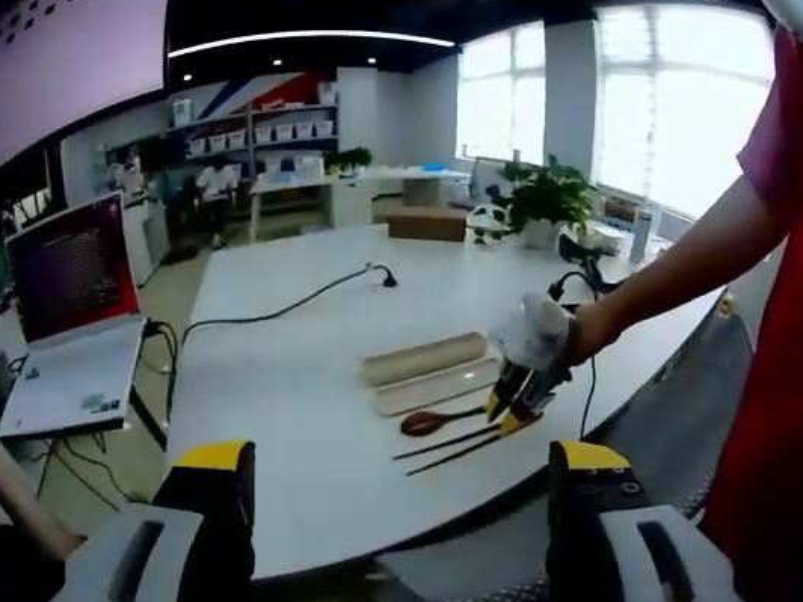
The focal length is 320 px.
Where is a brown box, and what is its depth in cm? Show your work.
Pixel: (423, 224)
Edge pixels: (386, 220), (465, 225)
Apparent size = sqrt((465 - 386)^2 + (225 - 220)^2) = 79 px
Physical size ≈ 30.0 cm
Distance = focal length * physical size / apparent size = 320 * 30.0 / 79 = 121.5 cm
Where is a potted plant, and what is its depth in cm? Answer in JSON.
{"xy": [551, 196], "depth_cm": 105.2}
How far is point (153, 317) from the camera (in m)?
2.094
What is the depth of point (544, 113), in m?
2.777
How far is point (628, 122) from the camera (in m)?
1.952
